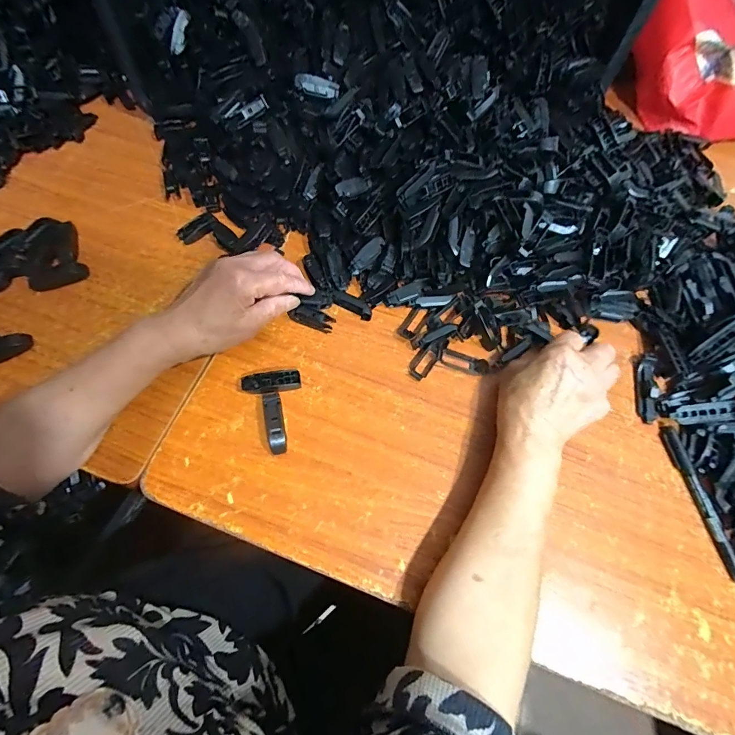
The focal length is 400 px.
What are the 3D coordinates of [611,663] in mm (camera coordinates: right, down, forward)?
(190, 232, 321)

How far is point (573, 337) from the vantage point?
385 millimetres

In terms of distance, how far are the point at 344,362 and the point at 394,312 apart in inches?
3.22

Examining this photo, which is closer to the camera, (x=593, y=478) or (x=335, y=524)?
(x=335, y=524)

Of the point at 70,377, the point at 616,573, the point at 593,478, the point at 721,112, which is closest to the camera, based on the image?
the point at 70,377

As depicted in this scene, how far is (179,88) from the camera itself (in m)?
0.50

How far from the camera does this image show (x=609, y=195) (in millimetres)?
451

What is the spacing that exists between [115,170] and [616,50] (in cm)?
62.6

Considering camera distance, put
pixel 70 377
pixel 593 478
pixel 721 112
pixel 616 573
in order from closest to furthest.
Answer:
pixel 70 377 < pixel 616 573 < pixel 593 478 < pixel 721 112

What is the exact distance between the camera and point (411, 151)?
43.6cm

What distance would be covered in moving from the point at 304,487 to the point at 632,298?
1.348 feet

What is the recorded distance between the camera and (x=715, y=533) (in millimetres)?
369

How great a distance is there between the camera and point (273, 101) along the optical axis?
0.46 m

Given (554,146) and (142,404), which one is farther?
(554,146)

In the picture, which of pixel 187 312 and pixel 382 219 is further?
pixel 382 219

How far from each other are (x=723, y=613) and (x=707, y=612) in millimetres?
14

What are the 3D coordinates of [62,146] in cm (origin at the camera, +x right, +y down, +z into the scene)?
(-40.2, -29.2, 50.3)

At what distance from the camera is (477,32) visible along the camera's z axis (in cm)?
46.2

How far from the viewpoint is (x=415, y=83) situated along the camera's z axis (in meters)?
0.46

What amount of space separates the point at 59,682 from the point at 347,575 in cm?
19.2

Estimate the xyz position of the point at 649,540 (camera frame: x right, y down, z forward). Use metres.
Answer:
(0.250, 0.154, 0.368)

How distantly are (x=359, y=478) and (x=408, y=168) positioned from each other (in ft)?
1.09

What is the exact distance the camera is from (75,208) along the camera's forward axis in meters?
0.46
